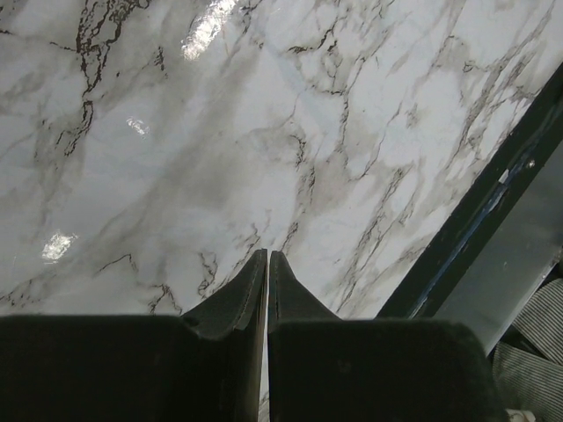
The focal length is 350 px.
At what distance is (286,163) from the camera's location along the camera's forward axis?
0.604 ft

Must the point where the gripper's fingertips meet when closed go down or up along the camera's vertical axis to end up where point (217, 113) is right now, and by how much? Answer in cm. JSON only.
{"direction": "up", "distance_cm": 6.3}

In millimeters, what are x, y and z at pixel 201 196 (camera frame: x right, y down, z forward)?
(-39, -9, 162)

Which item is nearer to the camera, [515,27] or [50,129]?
[50,129]

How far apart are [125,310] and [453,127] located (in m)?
0.258

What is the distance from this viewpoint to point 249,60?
0.147 metres

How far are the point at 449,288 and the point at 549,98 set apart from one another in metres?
0.231

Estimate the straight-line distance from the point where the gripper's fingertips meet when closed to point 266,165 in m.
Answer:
0.052

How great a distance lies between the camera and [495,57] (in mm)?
259

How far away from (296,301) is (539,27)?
328 millimetres

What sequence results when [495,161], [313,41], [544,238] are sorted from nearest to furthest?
[313,41], [495,161], [544,238]

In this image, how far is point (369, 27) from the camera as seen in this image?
0.177m

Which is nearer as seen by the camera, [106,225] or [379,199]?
[106,225]

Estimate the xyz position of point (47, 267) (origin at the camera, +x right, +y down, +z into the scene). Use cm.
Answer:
(-9.4, 2.1, 13.6)

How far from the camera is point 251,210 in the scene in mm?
184

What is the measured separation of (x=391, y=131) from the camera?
0.224 metres

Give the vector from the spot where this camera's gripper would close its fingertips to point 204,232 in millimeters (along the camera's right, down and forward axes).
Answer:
(-33, -10, 23)

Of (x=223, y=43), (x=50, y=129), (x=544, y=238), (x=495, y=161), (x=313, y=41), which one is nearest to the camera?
(x=50, y=129)

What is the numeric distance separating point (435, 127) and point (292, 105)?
135 millimetres

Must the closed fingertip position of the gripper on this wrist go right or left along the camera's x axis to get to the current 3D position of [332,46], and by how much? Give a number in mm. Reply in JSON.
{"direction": "right", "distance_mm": 31}

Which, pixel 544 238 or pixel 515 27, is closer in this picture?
pixel 515 27

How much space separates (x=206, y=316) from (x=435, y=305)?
0.392 meters

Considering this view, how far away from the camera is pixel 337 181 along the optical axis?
214 mm

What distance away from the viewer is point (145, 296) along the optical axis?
0.553ft

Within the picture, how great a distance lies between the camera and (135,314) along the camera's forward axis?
0.169 meters

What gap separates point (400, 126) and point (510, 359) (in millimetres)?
1056

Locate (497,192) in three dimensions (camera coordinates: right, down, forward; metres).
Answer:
(0.235, -0.024, 0.376)
